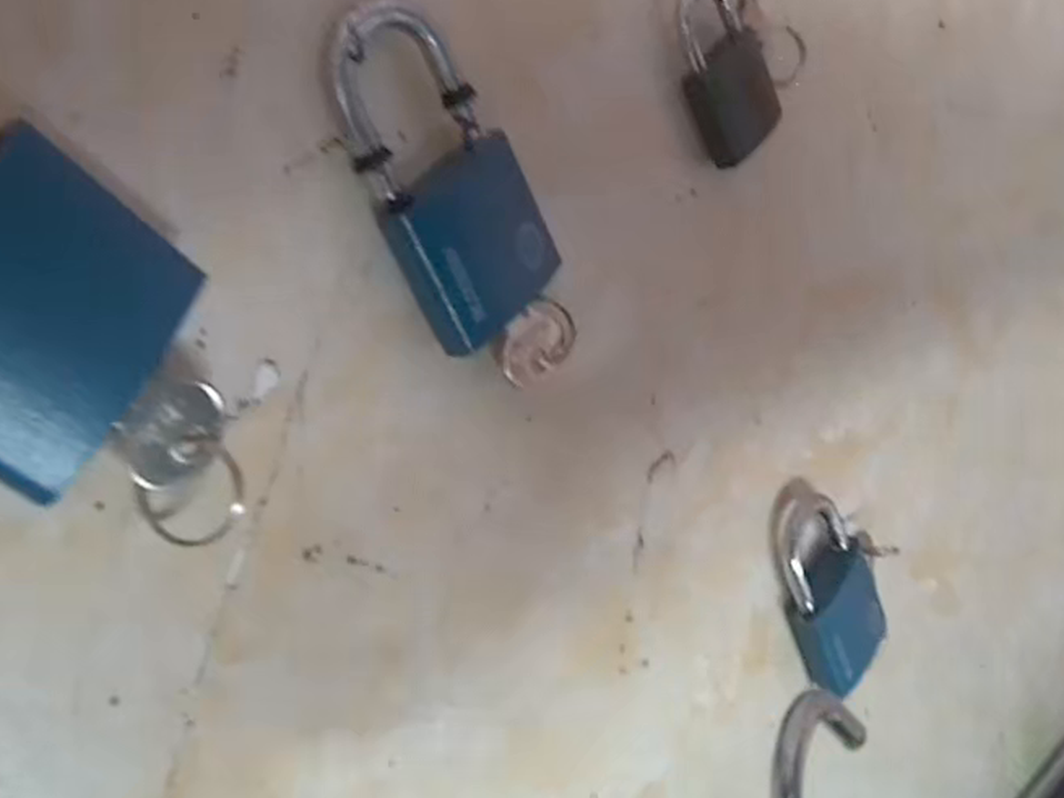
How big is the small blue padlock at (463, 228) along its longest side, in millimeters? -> 88
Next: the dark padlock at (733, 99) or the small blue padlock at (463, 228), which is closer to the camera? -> small blue padlock
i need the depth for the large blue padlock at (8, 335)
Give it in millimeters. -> 168
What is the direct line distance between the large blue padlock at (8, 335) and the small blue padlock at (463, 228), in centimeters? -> 9.4
